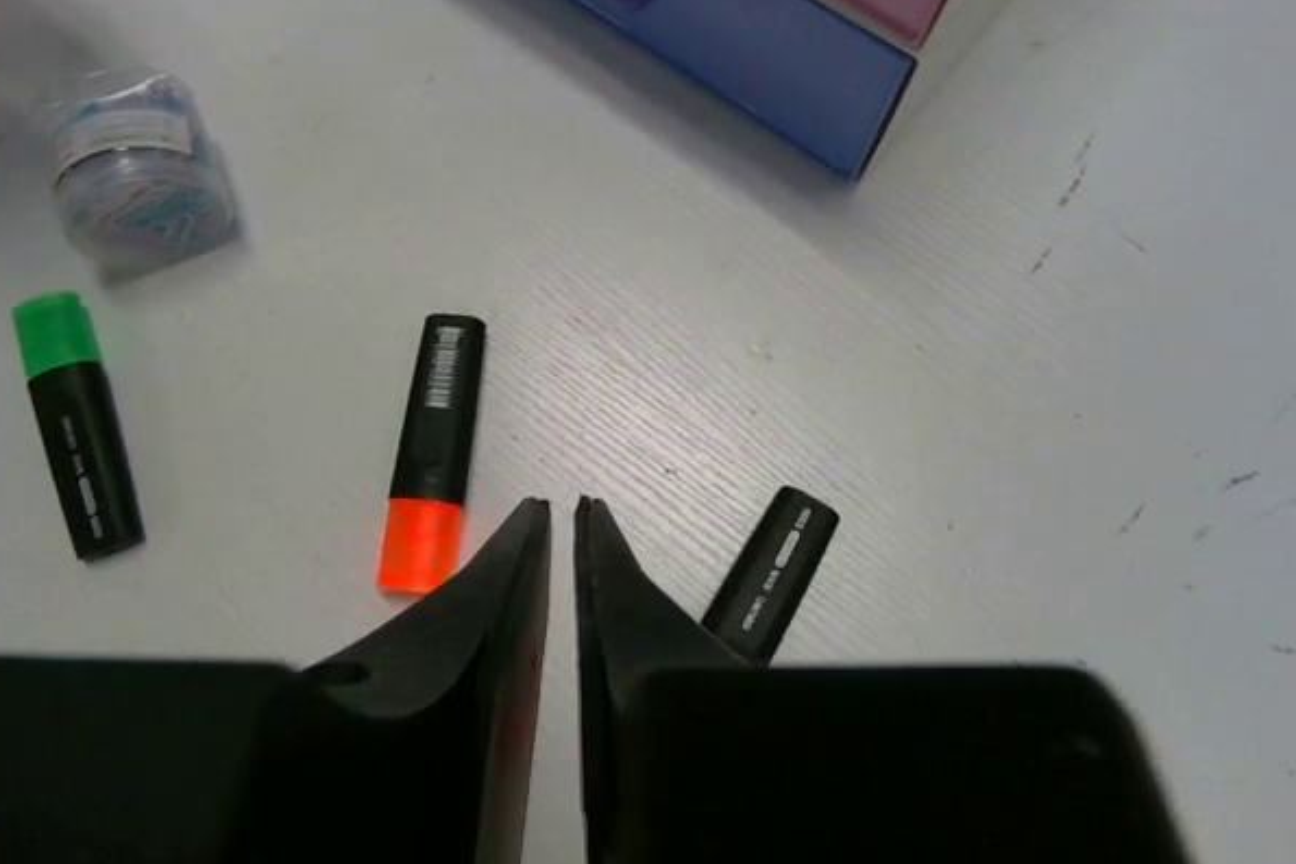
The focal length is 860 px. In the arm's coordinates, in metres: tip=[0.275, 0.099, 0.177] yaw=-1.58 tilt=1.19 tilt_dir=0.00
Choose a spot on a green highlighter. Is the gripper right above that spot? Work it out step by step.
Green highlighter: pixel (68, 384)
Spot straight below the gripper: (593, 606)
Offset right in the picture ≈ -0.200 m
Offset up in the picture ≈ 0.079 m
Picture right, in the arm's axes = (cos(yaw), sin(yaw)) = (cos(-1.58), sin(-1.58)) = (-0.009, -1.000)
Picture up, in the arm's axes = (-sin(yaw), cos(yaw)) = (1.000, -0.009)
Move = offset right · picture right + offset up · picture up = -0.200 · (-0.009, -1.000) + 0.079 · (1.000, -0.009) = (0.081, 0.199) m
Goal = tip + move = (0.275, 0.099) + (0.081, 0.199) = (0.356, 0.298) m
Distance to move = √(0.081² + 0.199²) = 0.215 m
Lined up (within 0.02 m)? 0.215 ≥ 0.02, so no
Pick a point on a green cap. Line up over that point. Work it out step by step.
Green cap: pixel (55, 323)
Spot straight below the gripper: (593, 606)
Offset right in the picture ≈ -0.209 m
Offset up in the picture ≈ 0.104 m
Picture right, in the arm's axes = (cos(yaw), sin(yaw)) = (cos(-1.58), sin(-1.58)) = (-0.009, -1.000)
Picture up, in the arm's axes = (-sin(yaw), cos(yaw)) = (1.000, -0.009)
Move = offset right · picture right + offset up · picture up = -0.209 · (-0.009, -1.000) + 0.104 · (1.000, -0.009) = (0.106, 0.208) m
Goal = tip + move = (0.275, 0.099) + (0.106, 0.208) = (0.381, 0.307) m
Distance to move = √(0.106² + 0.208²) = 0.233 m
Lined up before the move (within 0.02 m)? 0.233 ≥ 0.02, so no
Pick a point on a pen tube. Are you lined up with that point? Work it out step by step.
Pen tube: pixel (421, 540)
Spot straight below the gripper: (593, 606)
Offset right in the picture ≈ -0.060 m
Offset up in the picture ≈ 0.020 m
Picture right, in the arm's axes = (cos(yaw), sin(yaw)) = (cos(-1.58), sin(-1.58)) = (-0.009, -1.000)
Picture up, in the arm's axes = (-sin(yaw), cos(yaw)) = (1.000, -0.009)
Move = offset right · picture right + offset up · picture up = -0.060 · (-0.009, -1.000) + 0.020 · (1.000, -0.009) = (0.021, 0.060) m
Goal = tip + move = (0.275, 0.099) + (0.021, 0.060) = (0.296, 0.159) m
Distance to move = √(0.021² + 0.060²) = 0.064 m
Lined up (within 0.02 m)? 0.064 ≥ 0.02, so no
